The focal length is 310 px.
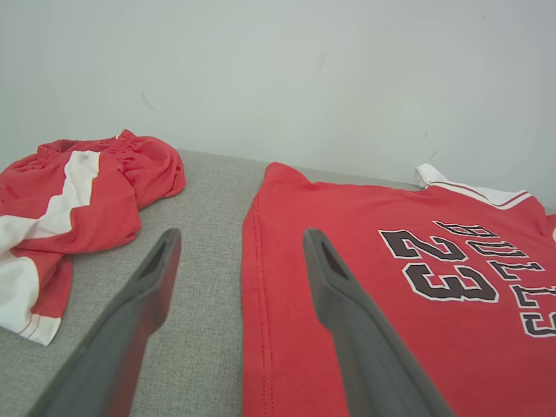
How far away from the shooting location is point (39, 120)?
21.98 inches

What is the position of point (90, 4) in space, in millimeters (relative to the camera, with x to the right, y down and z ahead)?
(-310, -342, 463)

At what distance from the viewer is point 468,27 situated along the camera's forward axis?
52.1 centimetres

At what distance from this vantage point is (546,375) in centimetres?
22.3

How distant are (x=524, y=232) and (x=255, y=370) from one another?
36.0 cm

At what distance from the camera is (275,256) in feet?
0.860

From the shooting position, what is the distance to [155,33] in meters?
0.494

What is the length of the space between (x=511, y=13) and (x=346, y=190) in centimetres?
42.5

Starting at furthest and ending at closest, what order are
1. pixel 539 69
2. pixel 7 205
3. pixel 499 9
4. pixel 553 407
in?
1. pixel 539 69
2. pixel 499 9
3. pixel 7 205
4. pixel 553 407

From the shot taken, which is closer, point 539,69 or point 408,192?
point 408,192

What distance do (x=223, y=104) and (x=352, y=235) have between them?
1.248 feet

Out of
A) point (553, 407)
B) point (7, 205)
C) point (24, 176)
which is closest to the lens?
point (553, 407)

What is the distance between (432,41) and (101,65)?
1.875 ft

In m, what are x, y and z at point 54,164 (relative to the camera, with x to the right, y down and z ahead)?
(-0.213, -0.043, 0.266)

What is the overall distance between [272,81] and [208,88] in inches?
4.59

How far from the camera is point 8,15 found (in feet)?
1.505

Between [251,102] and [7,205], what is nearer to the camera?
[7,205]

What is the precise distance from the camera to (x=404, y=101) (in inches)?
22.85

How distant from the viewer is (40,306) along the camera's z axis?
0.583 feet

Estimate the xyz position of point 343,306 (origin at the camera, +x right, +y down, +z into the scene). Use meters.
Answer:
(0.016, 0.024, 0.077)

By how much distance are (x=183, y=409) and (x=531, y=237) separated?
0.405 meters

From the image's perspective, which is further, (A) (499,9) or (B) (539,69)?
(B) (539,69)

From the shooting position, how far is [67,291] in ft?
0.646
